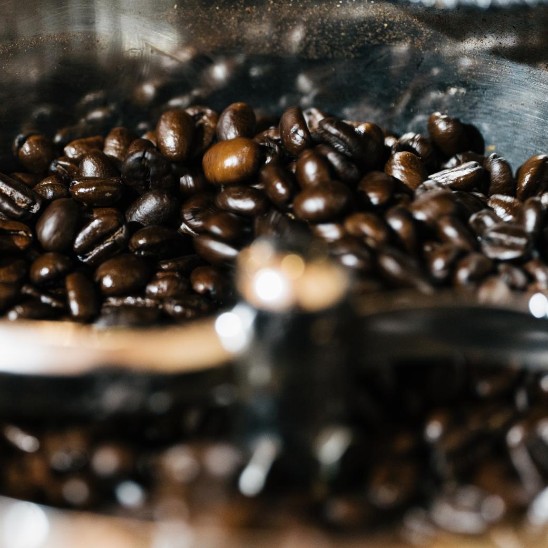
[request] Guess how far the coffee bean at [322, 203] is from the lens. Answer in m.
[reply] 0.221 meters.
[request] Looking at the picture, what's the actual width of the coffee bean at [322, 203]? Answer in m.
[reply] 0.006 meters.
